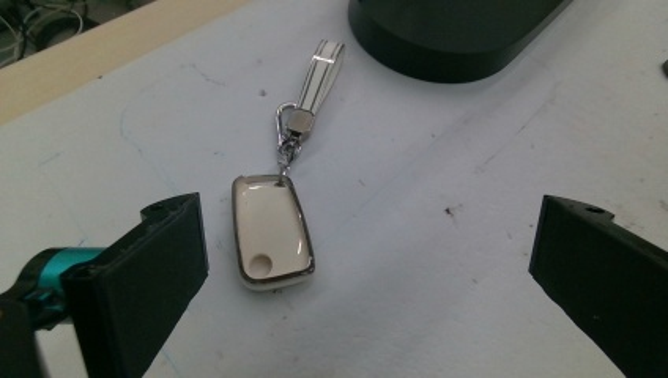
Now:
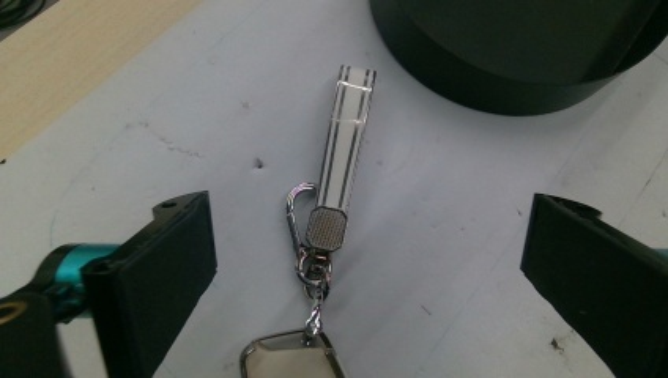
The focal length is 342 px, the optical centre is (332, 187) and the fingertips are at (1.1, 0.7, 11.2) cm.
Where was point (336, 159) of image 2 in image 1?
[312, 84]
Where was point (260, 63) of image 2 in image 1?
[272, 40]
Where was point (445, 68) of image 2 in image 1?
[389, 47]
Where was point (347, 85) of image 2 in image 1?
[324, 51]
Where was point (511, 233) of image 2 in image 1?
[425, 146]
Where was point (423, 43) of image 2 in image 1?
[375, 31]
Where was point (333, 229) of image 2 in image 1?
[304, 121]
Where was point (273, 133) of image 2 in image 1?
[274, 77]
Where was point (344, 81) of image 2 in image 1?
[323, 49]
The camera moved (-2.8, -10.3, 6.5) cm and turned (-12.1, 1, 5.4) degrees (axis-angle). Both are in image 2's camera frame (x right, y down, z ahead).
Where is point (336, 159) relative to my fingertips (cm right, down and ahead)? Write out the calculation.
In image 1: (312, 84)
Lens distortion: small
With the camera's turn undone = (312, 84) rotated by (12.1, -1, -5.4) degrees = (290, 1)
Parallax in y = 1 − 159 = -158 px
Pixels from centre = 1 − 187 = -186 px
Depth = (focal length × move down − pixels from centre × move ahead) ÷ parallax = (342 × (-10.3) − (-186) × 6.5) ÷ (-158) = (-3522.6 − (-1209)) ÷ (-158) = -2313.6 ÷ (-158) = 14.6 cm
Right of the camera = (x − centre x) × depth ÷ focal length = (336 − 332) × 14.6 ÷ 342 = 0.2 cm
Down from the camera = (y − centre y) × depth ÷ focal length = (159 − 187) × 14.6 ÷ 342 = -1.2 cm
From the fingertips = (right, down, depth) − fingertips = (0.2, -1.2, 14.6) − (1.1, 0.7, 11.2) = (-0.9, -1.9, 3.4) cm
Between the fingers? no
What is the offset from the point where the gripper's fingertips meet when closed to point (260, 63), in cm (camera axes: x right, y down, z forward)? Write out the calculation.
In image 1: (272, 40)
Lens distortion: small
With the camera's turn undone = (272, 40) rotated by (12.1, -1, -5.4) degrees = (239, -49)
Parallax in y = -49 − 63 = -112 px
Pixels from centre = -49 − 187 = -236 px
Depth = (focal length × move down − pixels from centre × move ahead) ÷ parallax = (342 × (-10.3) − (-236) × 6.5) ÷ (-112) = (-3522.6 − (-1534)) ÷ (-112) = -1988.6 ÷ (-112) = 17.8 cm
Right of the camera = (x − centre x) × depth ÷ focal length = (260 − 332) × 17.8 ÷ 342 = -3.7 cm
Down from the camera = (y − centre y) × depth ÷ focal length = (63 − 187) × 17.8 ÷ 342 = -6.5 cm
From the fingertips = (right, down, depth) − fingertips = (-3.7, -6.5, 17.8) − (1.1, 0.7, 11.2) = (-4.8, -7.2, 6.6) cm
Between the fingers? no
